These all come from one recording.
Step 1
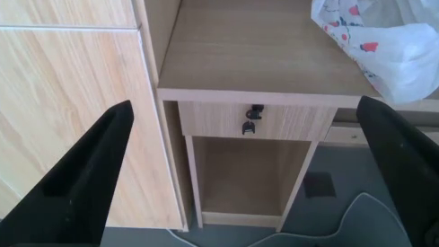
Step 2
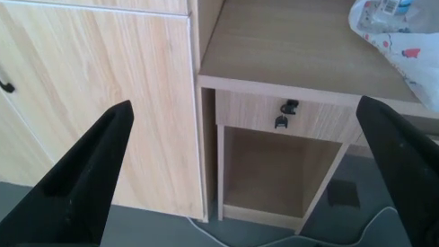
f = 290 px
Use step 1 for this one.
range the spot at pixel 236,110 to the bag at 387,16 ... 15.3 inches
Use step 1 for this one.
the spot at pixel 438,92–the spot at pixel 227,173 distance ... 26.5 inches
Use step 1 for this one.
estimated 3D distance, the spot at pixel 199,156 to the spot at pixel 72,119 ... 13.3 inches
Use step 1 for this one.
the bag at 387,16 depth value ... 24.4 inches
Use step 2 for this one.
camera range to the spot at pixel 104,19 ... 18.2 inches
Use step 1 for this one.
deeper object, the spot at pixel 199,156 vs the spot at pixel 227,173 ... the spot at pixel 227,173
